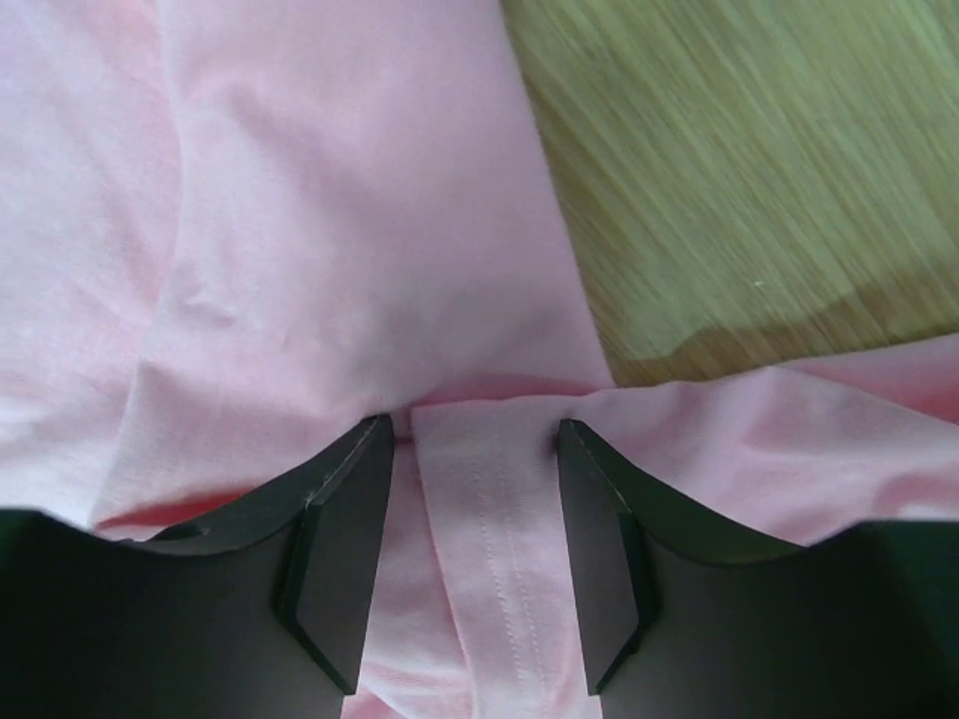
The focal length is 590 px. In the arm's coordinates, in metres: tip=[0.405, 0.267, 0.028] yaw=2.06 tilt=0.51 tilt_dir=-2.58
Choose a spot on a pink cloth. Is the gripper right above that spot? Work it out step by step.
Pink cloth: pixel (285, 231)
Where the gripper would land: (470, 429)
Gap right in the image ≈ -0.037 m
Gap up in the image ≈ 0.052 m
Image right, in the arm's axes = (cos(yaw), sin(yaw)) = (cos(2.06), sin(2.06)) = (-0.470, 0.883)
Image up, in the arm's axes = (-sin(yaw), cos(yaw)) = (-0.883, -0.470)
Move = gap right × image right + gap up × image up = -0.037 × (-0.470, 0.883) + 0.052 × (-0.883, -0.470) = (-0.029, -0.057) m
Target = tip + move = (0.405, 0.267) + (-0.029, -0.057) = (0.376, 0.210) m
Distance to move = √((-0.029)² + (-0.057)²) = 0.064 m
Lined up (within 0.02 m)? 0.064 ≥ 0.02, so no
